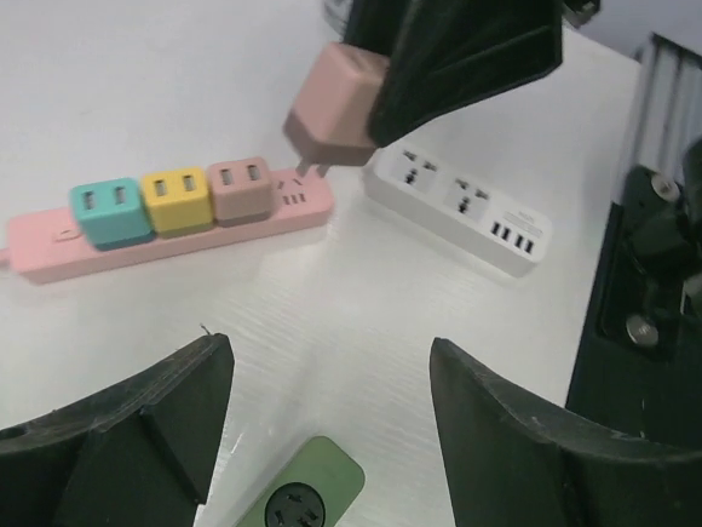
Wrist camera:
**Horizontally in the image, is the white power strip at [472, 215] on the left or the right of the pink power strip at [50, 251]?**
Right.

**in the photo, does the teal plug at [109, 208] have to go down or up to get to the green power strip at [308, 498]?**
Down.

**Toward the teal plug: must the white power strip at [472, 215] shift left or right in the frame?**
Left.

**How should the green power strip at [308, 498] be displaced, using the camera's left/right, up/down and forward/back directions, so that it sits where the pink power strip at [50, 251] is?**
Left: 177mm; up: 154mm; forward: 28mm.

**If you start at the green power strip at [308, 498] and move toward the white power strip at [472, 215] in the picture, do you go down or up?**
Up.

